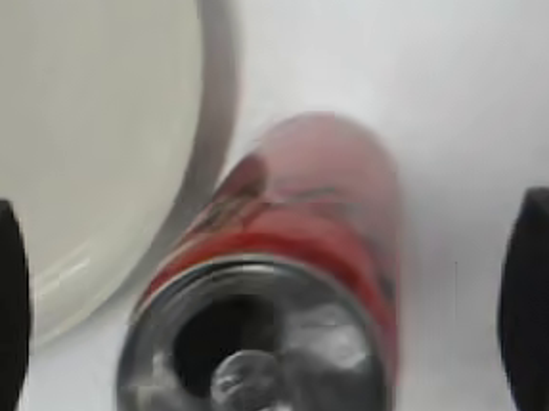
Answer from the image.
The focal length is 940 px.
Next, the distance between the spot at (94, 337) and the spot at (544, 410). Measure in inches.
That's roughly 10.1 in.
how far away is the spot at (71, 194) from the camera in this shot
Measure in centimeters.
Close to 32.8 cm.
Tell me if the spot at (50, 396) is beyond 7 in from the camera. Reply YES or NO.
YES
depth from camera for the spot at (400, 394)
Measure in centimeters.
The spot at (400, 394) sits about 33.7 cm away.
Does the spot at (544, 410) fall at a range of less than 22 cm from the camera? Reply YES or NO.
YES
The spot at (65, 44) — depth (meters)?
Estimated at 0.313 m.
